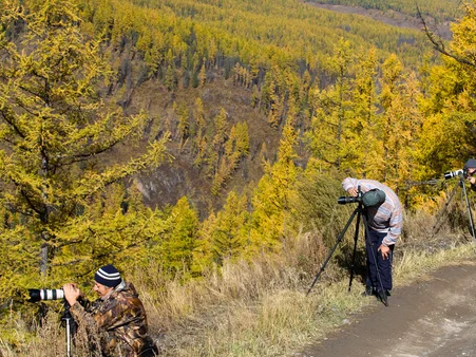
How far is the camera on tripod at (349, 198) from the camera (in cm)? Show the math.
Opposite edges: (337, 202), (362, 193)
Physical span ≈ 31.4 cm
Apparent span = √((362 - 337)² + (202 - 193)²) = 27 px
Focal length ≈ 590 px
Distance = focal length · physical span / apparent span = 590 · 31.4 / 27 = 686.1 cm
